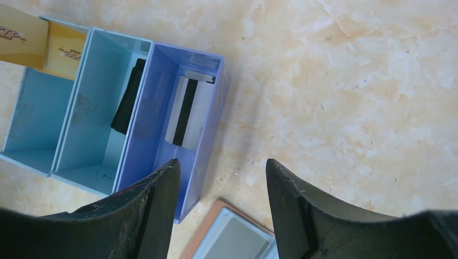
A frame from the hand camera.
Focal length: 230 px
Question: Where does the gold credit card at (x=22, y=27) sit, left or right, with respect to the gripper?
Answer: left

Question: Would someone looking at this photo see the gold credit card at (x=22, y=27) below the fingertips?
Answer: no

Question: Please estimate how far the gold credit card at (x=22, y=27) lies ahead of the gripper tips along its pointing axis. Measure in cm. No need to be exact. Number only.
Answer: 15

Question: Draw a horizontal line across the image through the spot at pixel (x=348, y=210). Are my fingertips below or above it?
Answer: above

